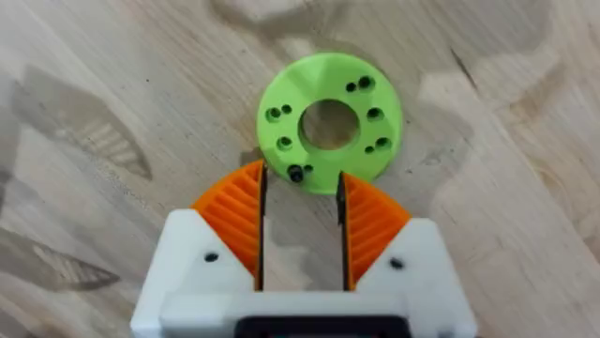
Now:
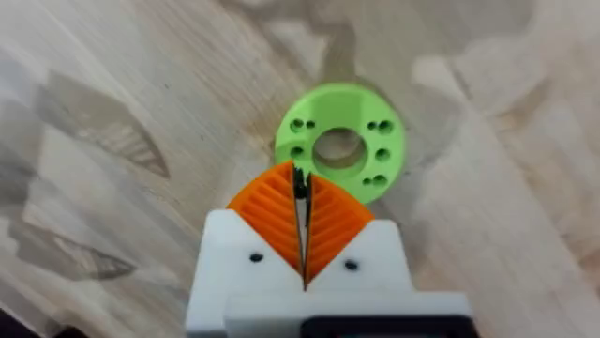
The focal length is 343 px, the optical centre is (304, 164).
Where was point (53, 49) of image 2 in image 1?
[29, 42]
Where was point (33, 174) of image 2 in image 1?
[9, 177]
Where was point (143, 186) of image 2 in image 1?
[125, 189]
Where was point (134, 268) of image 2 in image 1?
[116, 277]
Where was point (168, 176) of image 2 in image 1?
[151, 178]
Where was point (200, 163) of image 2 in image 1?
[184, 164]
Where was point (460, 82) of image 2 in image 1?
[464, 69]
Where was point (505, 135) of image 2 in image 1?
[516, 128]
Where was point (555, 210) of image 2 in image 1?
[575, 212]
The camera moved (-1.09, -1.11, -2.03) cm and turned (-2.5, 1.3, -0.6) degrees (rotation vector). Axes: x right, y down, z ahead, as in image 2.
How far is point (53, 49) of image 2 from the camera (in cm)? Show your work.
Match in image 1: (29, 42)
Lens distortion: small
With the camera's turn undone = (29, 42) rotated by (2.5, -1.3, 0.6) degrees = (13, 19)
Disparity in x = 13 - 53 = -40 px
Pixels from centre = 13 - 304 = -291 px
Depth = (focal length × move right - pixels from centre × move ahead) / disparity = (343 × (-1.09) - (-291) × (-2.03)) / (-40) = (-373.87 - 590.73) / (-40) = -964.6 / (-40) = 24.1 cm
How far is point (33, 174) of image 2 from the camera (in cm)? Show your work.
Match in image 1: (9, 177)
Lens distortion: small
With the camera's turn undone = (9, 177) rotated by (2.5, -1.3, 0.6) degrees = (-5, 159)
Disparity in x = -5 - 33 = -38 px
Pixels from centre = -5 - 304 = -309 px
Depth = (focal length × move right - pixels from centre × move ahead) / disparity = (343 × (-1.09) - (-309) × (-2.03)) / (-38) = (-373.87 - 627.27) / (-38) = -1001.14 / (-38) = 26.3 cm
